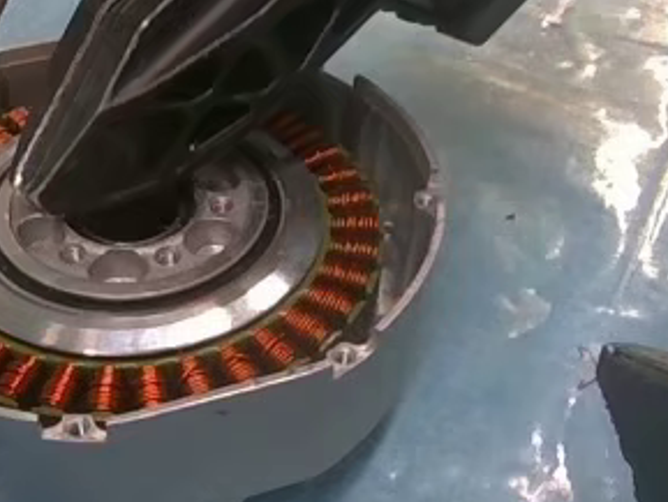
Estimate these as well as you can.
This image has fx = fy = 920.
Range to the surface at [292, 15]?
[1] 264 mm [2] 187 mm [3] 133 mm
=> 3
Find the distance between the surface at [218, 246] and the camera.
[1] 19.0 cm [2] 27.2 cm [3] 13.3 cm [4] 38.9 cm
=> 3
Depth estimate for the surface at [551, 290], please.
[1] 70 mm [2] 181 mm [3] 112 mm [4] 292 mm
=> 2
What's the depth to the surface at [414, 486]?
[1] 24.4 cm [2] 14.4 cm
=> 2
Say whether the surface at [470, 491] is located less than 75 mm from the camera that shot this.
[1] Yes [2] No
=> 2
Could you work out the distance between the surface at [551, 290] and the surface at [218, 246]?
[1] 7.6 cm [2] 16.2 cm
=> 1
